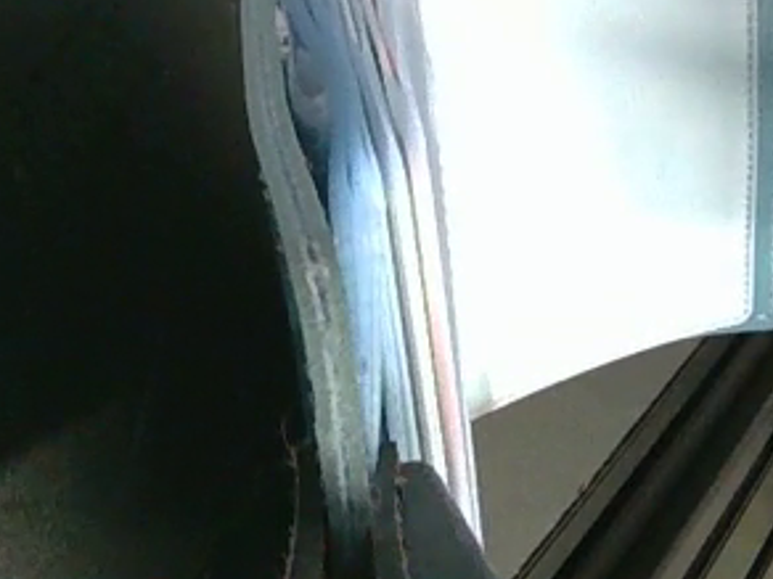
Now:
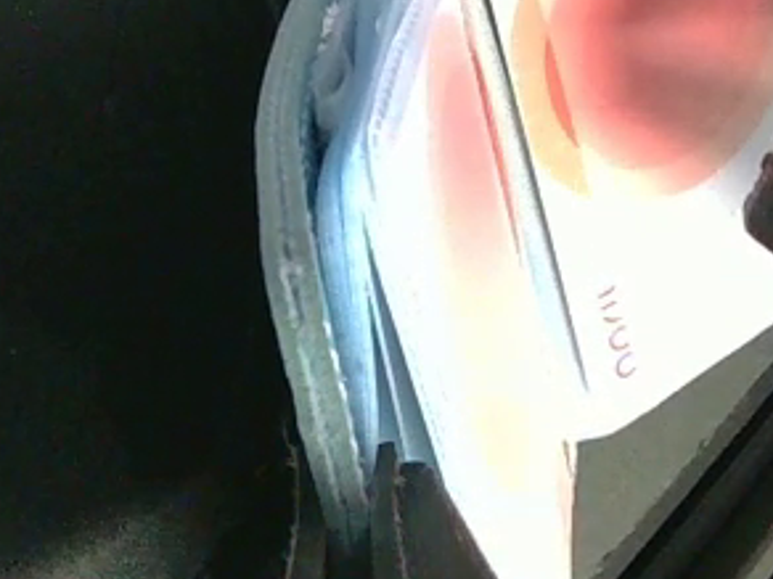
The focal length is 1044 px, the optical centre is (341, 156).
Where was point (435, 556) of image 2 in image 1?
on the gripper
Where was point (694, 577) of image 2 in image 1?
out of view
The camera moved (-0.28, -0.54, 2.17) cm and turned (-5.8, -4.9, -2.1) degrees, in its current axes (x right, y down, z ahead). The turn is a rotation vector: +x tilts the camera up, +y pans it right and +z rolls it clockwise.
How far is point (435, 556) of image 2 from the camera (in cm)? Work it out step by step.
Same point in image 1: it moves with the camera, so can't triangulate
Depth ≈ 7.3 cm
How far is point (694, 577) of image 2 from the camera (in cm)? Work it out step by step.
Same point in image 1: out of view, so can't triangulate
Depth ≈ 23.7 cm
